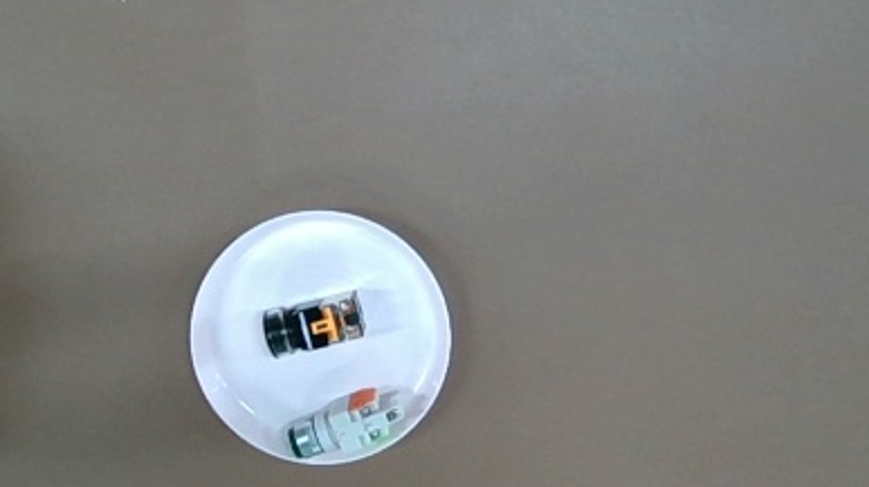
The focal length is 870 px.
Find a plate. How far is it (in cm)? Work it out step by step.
Position in the image: (304, 256)
Edge pixels: (189, 337), (450, 337)
Apparent size = 450 - 189 = 261 px
Physical size ≈ 18.5 cm
Distance = focal length × physical size / apparent size = 870 × 18.5 / 261 = 61.7 cm
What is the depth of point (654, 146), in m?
0.619
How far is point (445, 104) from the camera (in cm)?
61.5
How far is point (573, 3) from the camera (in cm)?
60.7
